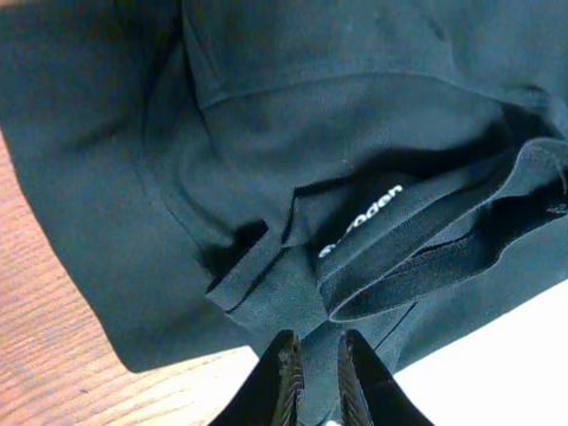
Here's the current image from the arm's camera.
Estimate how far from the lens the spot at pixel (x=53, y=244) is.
19.6 centimetres.
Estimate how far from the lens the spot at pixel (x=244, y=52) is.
16.4 centimetres.
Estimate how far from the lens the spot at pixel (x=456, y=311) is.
21.2 centimetres.
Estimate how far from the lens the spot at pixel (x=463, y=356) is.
22.8 centimetres.
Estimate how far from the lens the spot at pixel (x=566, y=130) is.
18.8 centimetres.
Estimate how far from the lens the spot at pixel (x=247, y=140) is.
18.0 centimetres.
